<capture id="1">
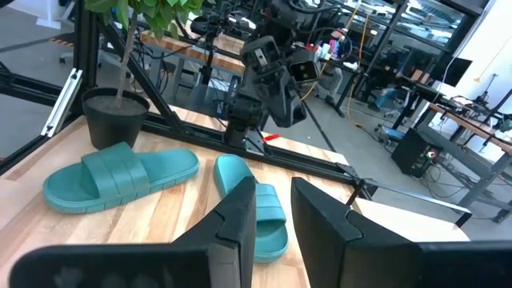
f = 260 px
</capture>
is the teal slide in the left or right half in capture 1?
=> left
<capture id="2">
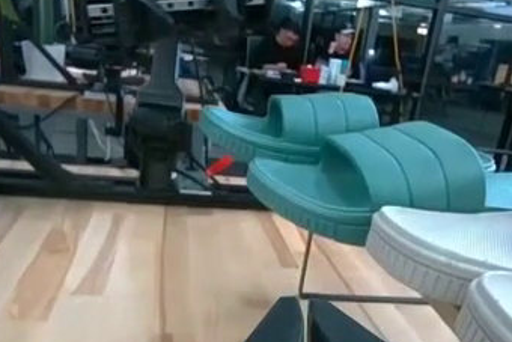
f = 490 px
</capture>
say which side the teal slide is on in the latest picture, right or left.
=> right
